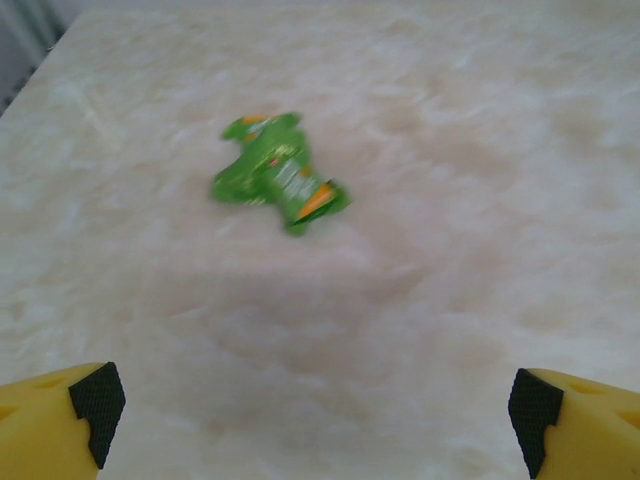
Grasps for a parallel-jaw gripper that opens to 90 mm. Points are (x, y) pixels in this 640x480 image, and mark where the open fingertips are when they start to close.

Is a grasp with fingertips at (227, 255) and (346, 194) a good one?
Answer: No

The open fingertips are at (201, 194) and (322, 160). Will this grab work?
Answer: Yes

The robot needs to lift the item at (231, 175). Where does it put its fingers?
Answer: [[201, 196], [320, 155]]

